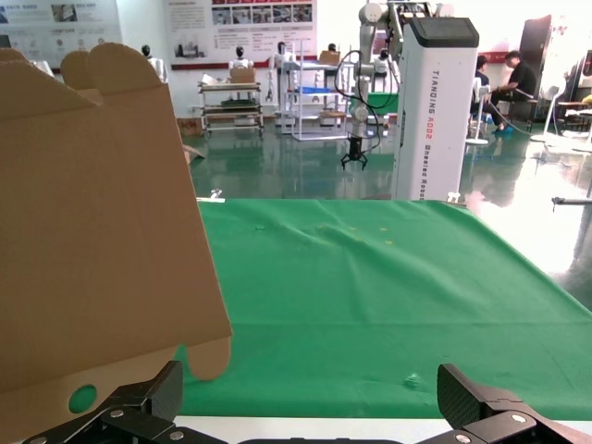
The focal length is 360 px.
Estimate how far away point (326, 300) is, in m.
0.48
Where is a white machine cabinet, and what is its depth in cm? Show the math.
Position in the image: (434, 105)
Opposite edges: (398, 104), (469, 113)
Size in the image = sqrt((469 - 398)^2 + (113 - 104)^2) = 72 px
Actual size: about 34.9 cm
Depth = focal length * actual size / size in the image = 360 * 34.9 / 72 = 174.5 cm
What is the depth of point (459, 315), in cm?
45.3
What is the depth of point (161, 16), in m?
5.88
